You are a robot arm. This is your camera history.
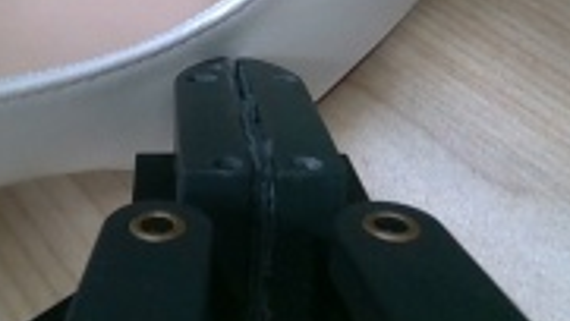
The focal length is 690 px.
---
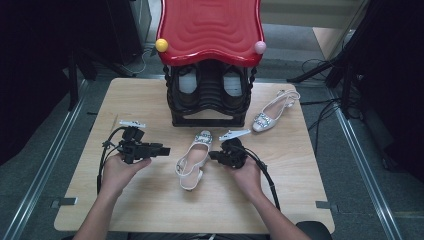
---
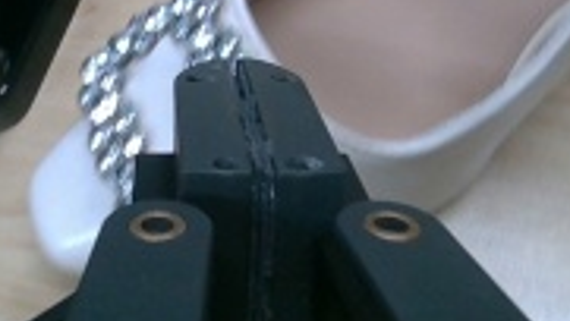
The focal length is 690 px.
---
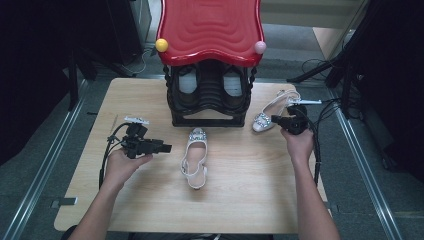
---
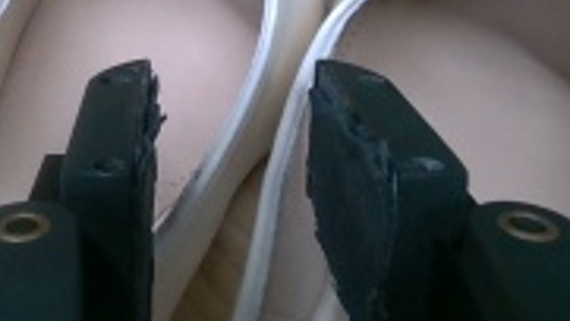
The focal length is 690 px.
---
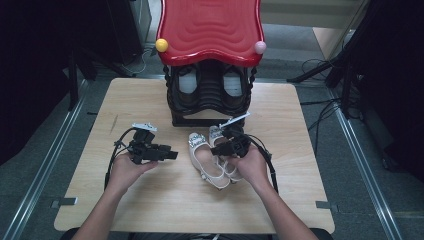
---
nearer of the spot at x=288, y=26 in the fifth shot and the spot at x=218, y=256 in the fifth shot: spot at x=288, y=26 in the fifth shot
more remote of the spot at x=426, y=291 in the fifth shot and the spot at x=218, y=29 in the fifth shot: spot at x=218, y=29 in the fifth shot
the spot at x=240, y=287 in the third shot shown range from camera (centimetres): 8.2
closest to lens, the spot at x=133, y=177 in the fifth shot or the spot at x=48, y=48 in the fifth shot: spot at x=133, y=177 in the fifth shot
